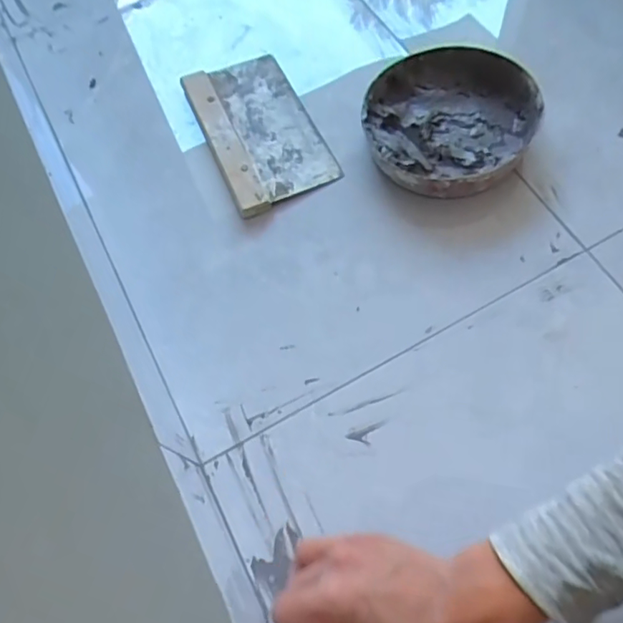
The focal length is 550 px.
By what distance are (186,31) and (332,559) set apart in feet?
2.050

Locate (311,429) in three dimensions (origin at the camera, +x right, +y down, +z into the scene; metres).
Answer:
(0.000, 0.101, 0.475)

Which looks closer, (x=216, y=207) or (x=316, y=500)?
(x=316, y=500)

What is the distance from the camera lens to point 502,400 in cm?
47.0

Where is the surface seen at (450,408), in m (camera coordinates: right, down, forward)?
(0.118, 0.083, 0.471)

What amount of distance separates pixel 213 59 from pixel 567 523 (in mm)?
607

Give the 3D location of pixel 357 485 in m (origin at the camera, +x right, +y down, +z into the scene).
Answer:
(0.038, 0.142, 0.453)

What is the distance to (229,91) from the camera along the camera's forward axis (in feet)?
2.078

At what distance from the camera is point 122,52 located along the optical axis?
2.290 ft

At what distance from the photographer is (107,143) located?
24.54 inches

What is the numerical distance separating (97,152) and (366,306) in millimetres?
355

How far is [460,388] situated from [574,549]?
17.4 cm

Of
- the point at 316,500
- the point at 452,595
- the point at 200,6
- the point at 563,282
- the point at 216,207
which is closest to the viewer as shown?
the point at 452,595

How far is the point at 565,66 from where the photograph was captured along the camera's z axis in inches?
25.55

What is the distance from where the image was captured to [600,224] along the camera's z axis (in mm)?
520

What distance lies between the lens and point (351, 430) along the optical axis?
470mm

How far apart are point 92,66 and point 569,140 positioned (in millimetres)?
567

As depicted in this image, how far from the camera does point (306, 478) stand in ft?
1.500

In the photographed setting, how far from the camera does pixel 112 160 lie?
0.610 metres

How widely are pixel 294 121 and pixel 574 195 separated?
0.985ft

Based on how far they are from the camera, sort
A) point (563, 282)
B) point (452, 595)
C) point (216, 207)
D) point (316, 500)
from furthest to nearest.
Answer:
point (216, 207) > point (563, 282) > point (316, 500) > point (452, 595)
